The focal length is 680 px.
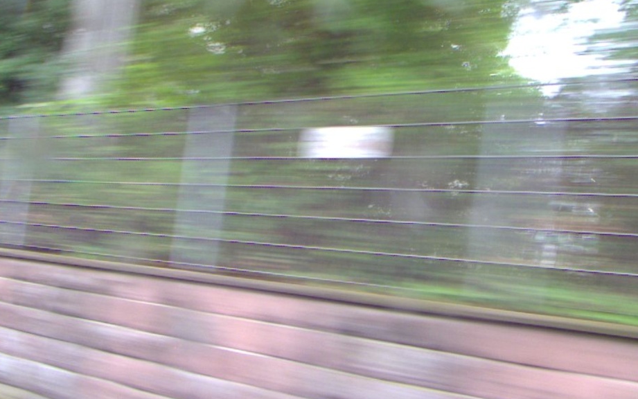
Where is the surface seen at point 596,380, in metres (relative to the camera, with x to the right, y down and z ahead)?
(1.42, 0.89, 3.34)

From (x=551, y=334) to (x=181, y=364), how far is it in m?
2.78

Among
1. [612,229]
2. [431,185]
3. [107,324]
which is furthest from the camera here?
[107,324]

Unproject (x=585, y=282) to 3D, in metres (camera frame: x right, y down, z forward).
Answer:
(1.48, 0.44, 3.69)

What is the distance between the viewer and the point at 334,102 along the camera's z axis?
5.01 meters

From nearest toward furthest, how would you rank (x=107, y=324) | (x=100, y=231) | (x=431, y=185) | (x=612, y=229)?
(x=612, y=229)
(x=431, y=185)
(x=107, y=324)
(x=100, y=231)

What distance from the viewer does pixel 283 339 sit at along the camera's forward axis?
15.1 ft

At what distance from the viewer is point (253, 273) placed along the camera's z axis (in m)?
4.82

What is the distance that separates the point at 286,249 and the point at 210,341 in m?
0.89

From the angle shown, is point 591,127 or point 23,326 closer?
point 591,127

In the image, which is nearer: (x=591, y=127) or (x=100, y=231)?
(x=591, y=127)

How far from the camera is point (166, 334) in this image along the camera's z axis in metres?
5.25

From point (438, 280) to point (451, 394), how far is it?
2.18 ft

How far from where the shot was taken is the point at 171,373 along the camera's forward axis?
5134 mm

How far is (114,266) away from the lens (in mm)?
5721

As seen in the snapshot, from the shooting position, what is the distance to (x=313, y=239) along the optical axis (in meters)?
4.83

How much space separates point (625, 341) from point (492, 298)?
0.74m

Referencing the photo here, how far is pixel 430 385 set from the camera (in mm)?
3867

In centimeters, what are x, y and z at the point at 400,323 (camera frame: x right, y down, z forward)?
(49, 72, 408)

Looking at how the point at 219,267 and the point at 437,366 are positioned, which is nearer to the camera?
the point at 437,366

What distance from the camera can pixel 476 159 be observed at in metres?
4.76

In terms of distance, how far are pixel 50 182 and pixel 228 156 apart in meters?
2.13

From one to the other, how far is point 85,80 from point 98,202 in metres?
2.57
